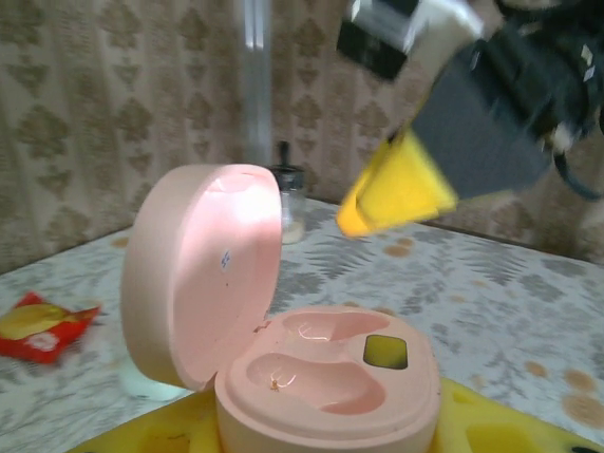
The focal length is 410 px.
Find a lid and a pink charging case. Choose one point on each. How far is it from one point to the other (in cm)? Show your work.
Lid: at (200, 274), depth: about 7.6 cm
Pink charging case: at (324, 427), depth: about 5.7 cm
Difference across the image: about 3.1 cm
Depth difference = 7.6 - 5.7 = 1.9 cm
Distance = sqrt(difference across the image^2 + depth difference^2) = sqrt(3.1^2 + 1.9^2) = 3.6 cm
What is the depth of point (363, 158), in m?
0.808
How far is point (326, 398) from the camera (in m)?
0.071
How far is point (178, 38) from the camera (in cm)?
68.0
